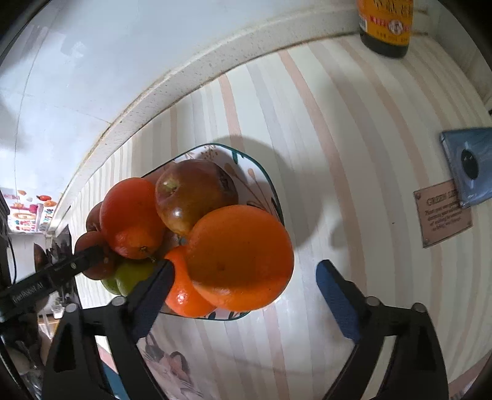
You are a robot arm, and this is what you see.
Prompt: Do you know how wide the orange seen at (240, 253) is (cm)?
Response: 5.6 centimetres.

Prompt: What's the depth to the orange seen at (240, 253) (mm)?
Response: 87 millimetres.

